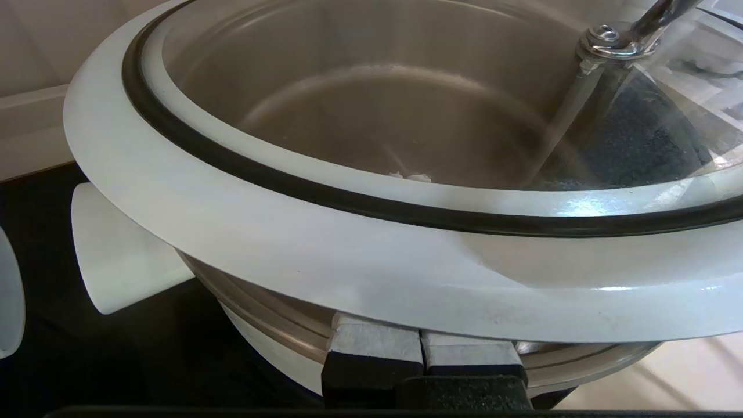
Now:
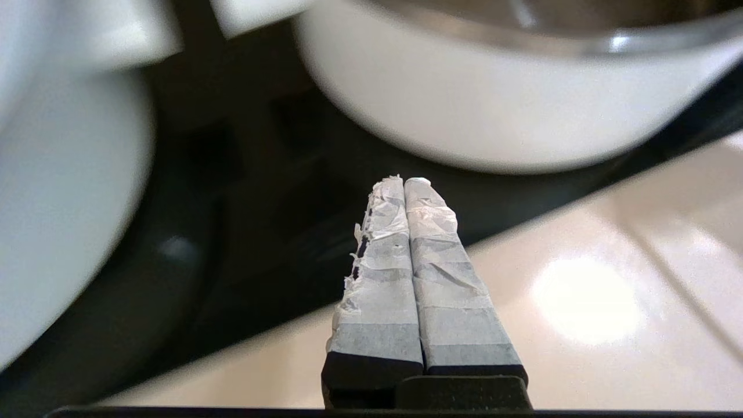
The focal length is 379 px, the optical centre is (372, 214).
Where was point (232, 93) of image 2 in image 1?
[116, 328]
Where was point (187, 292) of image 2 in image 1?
out of view
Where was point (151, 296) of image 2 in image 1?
out of view
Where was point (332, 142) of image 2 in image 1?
[238, 389]
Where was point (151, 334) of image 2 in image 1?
out of view
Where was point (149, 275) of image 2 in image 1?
out of view
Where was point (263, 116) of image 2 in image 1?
[154, 359]
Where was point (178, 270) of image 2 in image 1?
out of view
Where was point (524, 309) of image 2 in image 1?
out of view
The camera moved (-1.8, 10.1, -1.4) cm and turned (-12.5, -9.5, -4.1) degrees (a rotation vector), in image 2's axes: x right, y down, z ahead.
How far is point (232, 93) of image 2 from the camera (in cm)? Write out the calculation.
Same point in image 1: (116, 328)
Lens distortion: small
Without the rotation = (116, 328) rotated by (12.5, 9.5, 4.1) degrees = (202, 222)
Shift in y = 222 − 93 = 129 px
Pixels from centre = 222 − 214 = 8 px
Depth = (focal length × move down − pixels from centre × move ahead) ÷ shift = (379 × 10.1 − 8 × (-1.4)) ÷ 129 = (3827.9 − (-11.2)) ÷ 129 = 3839.1 ÷ 129 = 29.8 cm
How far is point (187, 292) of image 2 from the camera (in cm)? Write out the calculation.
Same point in image 1: out of view, so can't triangulate
Depth ≈ 23.1 cm
